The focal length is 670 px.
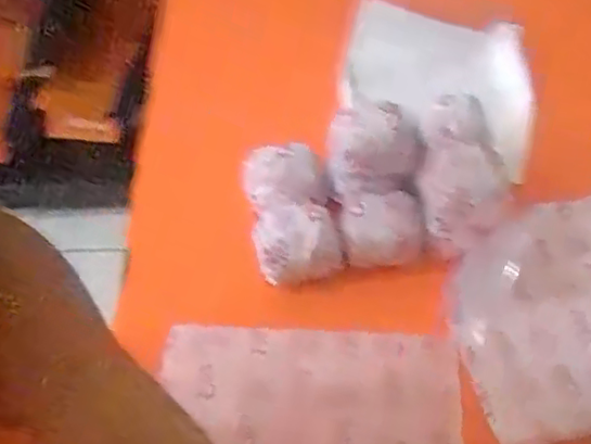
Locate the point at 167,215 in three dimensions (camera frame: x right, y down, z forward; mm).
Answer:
(-274, -13, 1515)

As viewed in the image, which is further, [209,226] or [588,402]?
[209,226]

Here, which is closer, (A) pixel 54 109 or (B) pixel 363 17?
(B) pixel 363 17

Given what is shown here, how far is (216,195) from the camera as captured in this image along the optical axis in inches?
59.46

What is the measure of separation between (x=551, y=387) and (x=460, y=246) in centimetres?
16.1

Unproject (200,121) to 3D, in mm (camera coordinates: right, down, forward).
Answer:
(-190, -205, 1418)

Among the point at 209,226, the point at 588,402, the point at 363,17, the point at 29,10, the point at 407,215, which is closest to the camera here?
the point at 588,402

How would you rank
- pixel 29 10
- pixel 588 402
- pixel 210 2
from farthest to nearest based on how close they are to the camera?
pixel 29 10 > pixel 210 2 > pixel 588 402

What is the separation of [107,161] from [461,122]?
118.3 cm

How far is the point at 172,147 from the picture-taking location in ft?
4.789

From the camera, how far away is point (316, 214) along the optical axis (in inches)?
26.56

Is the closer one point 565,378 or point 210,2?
point 565,378

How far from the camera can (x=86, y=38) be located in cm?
140.1

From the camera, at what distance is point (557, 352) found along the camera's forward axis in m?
0.615

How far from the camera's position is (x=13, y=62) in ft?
4.886

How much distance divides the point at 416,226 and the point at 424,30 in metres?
0.362

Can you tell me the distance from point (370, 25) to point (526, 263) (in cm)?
45.8

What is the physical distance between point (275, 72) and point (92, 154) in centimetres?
61.1

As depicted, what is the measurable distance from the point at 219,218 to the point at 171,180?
131 mm

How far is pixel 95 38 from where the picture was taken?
53.90 inches

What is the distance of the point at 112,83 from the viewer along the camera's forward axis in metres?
1.552

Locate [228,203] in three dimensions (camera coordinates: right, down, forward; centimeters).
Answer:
(-14.3, -3.9, 151.1)

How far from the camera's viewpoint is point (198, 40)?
1301mm
